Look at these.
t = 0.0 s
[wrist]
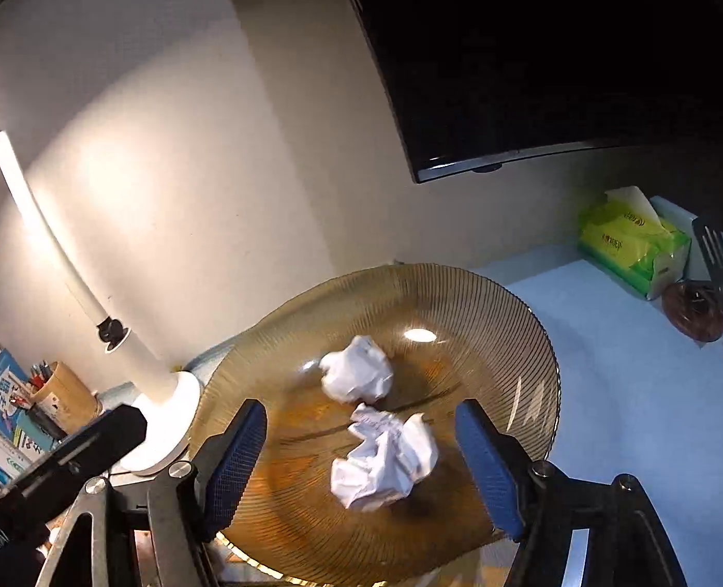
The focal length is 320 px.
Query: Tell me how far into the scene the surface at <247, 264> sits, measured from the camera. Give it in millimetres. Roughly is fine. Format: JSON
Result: {"estimate_mm": 356}
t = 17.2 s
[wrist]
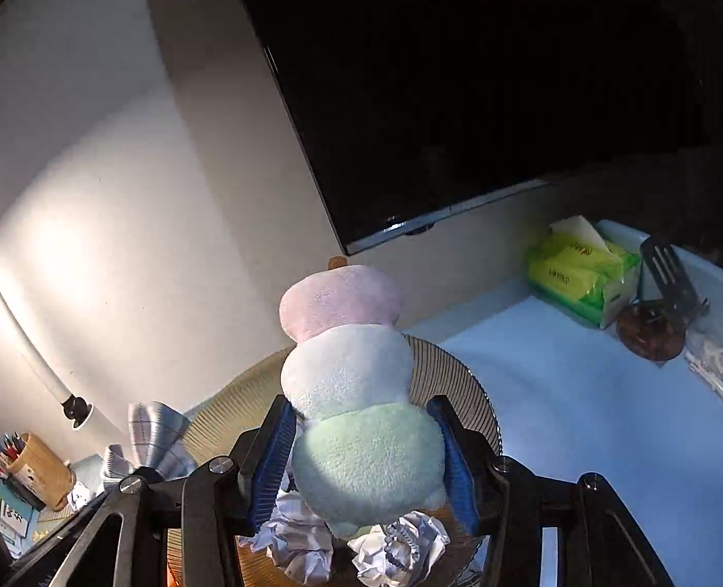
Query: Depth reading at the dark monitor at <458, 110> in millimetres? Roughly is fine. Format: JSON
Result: {"estimate_mm": 204}
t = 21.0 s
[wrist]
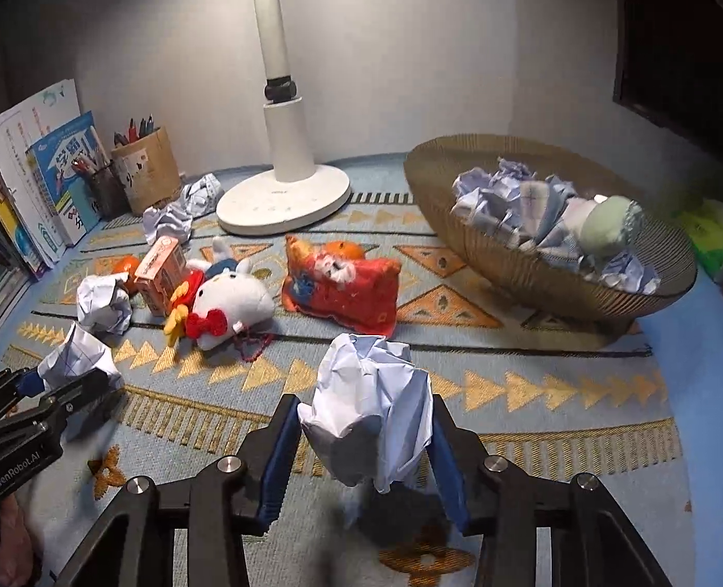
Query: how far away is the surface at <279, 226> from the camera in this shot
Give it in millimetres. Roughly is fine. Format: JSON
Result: {"estimate_mm": 303}
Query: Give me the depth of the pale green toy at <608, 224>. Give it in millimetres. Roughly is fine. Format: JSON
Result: {"estimate_mm": 157}
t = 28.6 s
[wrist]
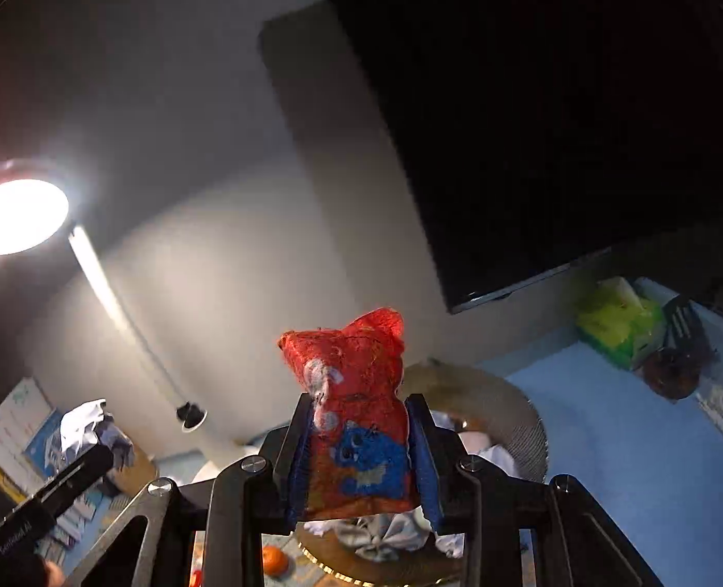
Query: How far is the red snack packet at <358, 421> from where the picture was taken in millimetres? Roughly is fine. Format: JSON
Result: {"estimate_mm": 94}
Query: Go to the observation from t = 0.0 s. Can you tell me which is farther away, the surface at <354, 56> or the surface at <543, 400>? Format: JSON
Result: {"estimate": "surface at <354, 56>"}
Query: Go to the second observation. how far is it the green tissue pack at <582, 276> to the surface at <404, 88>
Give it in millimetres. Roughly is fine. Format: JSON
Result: {"estimate_mm": 274}
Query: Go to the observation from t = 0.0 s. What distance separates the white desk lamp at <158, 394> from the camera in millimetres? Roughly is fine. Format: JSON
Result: {"estimate_mm": 336}
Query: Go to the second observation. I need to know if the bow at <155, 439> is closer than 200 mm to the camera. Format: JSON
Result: {"estimate": true}
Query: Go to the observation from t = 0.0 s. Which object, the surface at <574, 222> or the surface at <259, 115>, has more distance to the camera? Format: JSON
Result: {"estimate": "surface at <574, 222>"}
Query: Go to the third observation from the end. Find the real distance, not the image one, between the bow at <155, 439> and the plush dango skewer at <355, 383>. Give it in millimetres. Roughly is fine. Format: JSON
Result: {"estimate_mm": 123}
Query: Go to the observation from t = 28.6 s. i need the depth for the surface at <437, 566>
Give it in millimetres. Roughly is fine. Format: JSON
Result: {"estimate_mm": 189}
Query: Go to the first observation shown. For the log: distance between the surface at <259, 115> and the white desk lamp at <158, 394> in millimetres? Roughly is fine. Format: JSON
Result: {"estimate_mm": 352}
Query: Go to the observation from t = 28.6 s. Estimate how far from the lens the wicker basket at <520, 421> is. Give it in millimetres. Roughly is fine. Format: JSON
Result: {"estimate_mm": 282}
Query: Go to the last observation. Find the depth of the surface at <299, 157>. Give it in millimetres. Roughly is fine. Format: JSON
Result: {"estimate_mm": 353}
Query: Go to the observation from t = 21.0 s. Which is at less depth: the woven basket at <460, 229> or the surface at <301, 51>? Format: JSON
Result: {"estimate": "woven basket at <460, 229>"}
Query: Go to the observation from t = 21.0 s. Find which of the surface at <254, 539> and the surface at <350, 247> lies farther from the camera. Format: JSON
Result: {"estimate": "surface at <350, 247>"}
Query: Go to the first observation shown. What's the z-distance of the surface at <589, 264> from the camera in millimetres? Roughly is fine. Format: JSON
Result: {"estimate_mm": 333}
